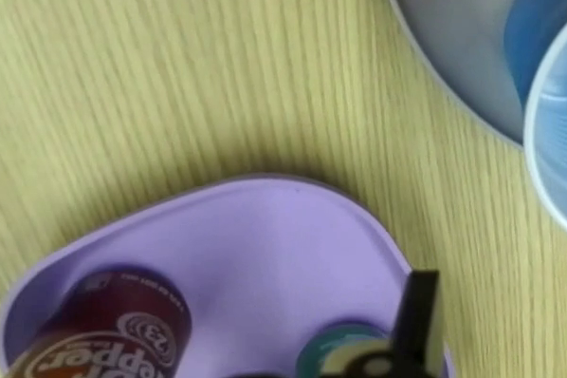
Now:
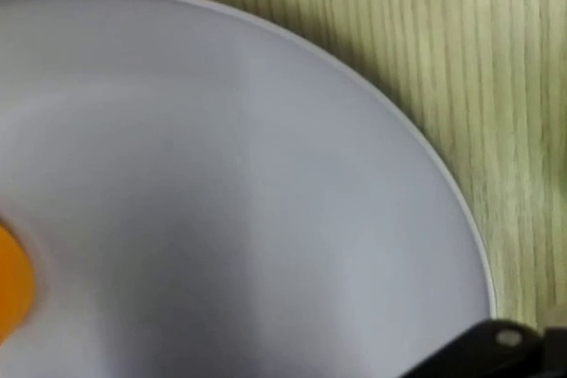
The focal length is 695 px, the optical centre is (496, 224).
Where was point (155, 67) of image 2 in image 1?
out of view
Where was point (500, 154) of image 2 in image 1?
out of view
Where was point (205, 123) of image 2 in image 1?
out of view
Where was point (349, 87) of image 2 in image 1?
out of view
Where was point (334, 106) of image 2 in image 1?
out of view
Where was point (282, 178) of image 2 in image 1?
out of view
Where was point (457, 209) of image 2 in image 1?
out of view
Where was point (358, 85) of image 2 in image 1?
out of view
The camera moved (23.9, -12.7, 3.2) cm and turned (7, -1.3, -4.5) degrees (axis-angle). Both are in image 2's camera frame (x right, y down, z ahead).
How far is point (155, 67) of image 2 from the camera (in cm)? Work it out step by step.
Match in image 1: out of view, so can't triangulate
Depth by eye: about 24.5 cm
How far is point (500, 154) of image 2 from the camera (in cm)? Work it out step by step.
Match in image 1: out of view, so can't triangulate
Depth by eye: about 27.2 cm
